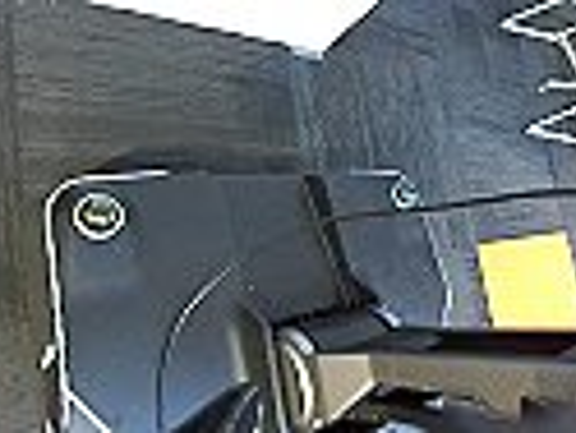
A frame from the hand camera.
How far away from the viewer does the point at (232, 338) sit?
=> 54cm
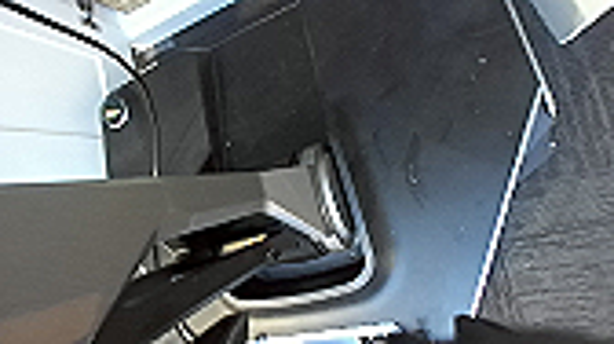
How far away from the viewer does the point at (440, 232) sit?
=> 37cm
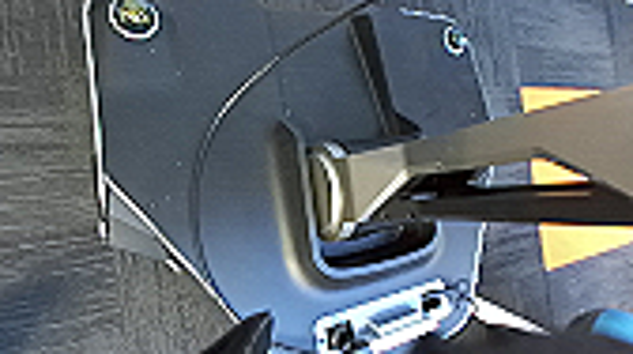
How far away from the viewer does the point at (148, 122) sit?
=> 40cm
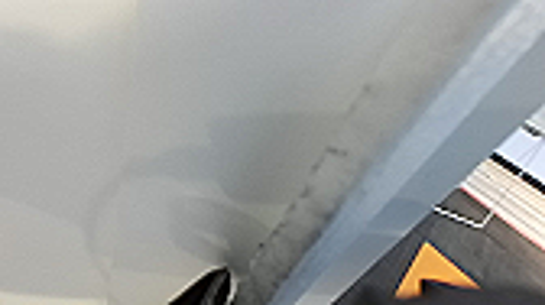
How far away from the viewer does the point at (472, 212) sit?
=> 217cm
